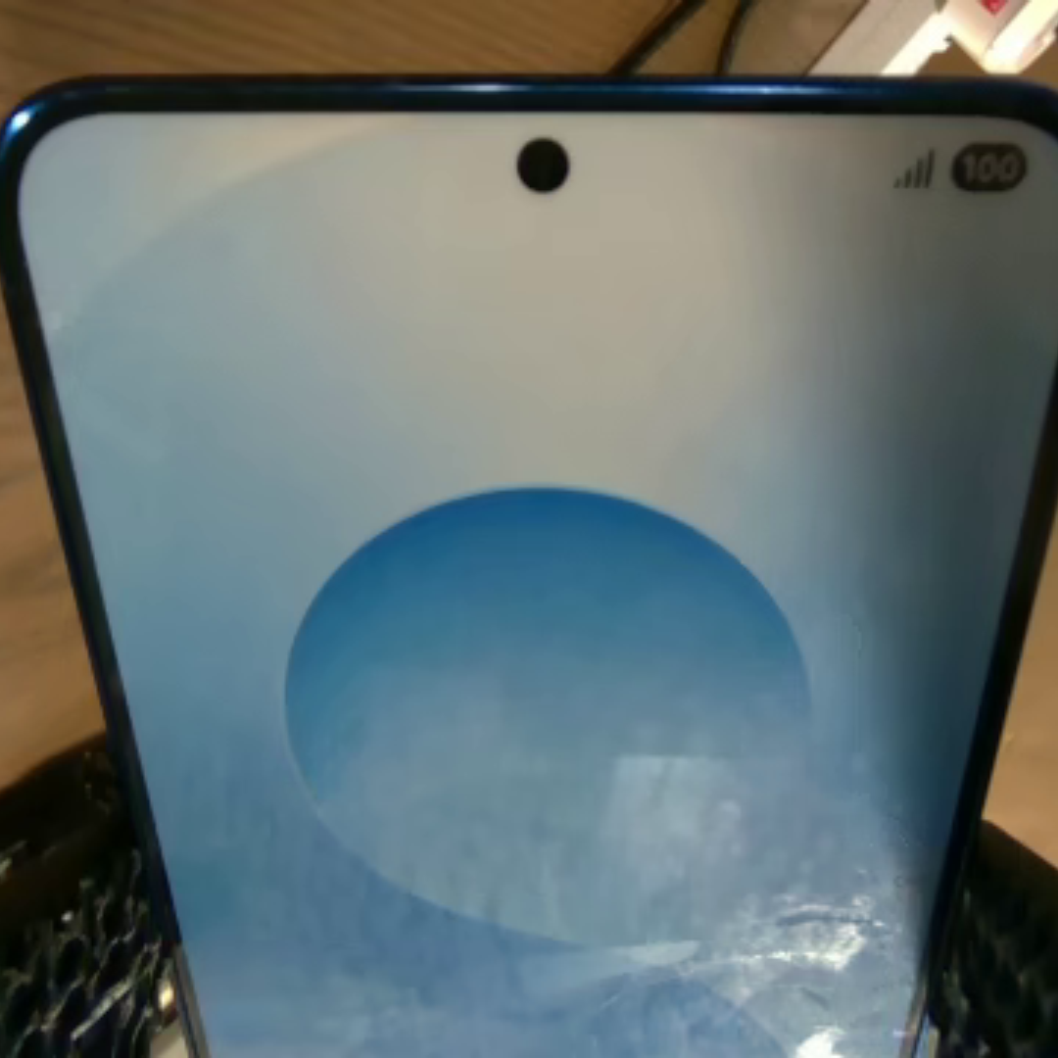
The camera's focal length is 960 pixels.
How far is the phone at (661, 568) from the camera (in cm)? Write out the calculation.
Real size ≈ 7.4 cm
Edge pixels: (72, 568), (1038, 568)
Size in the image = 1038 − 72 = 966 px
Distance = focal length × real size / size in the image = 960 × 7.4 / 966 = 7.4 cm
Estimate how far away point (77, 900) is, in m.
0.08
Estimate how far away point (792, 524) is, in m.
0.07
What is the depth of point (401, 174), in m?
0.06
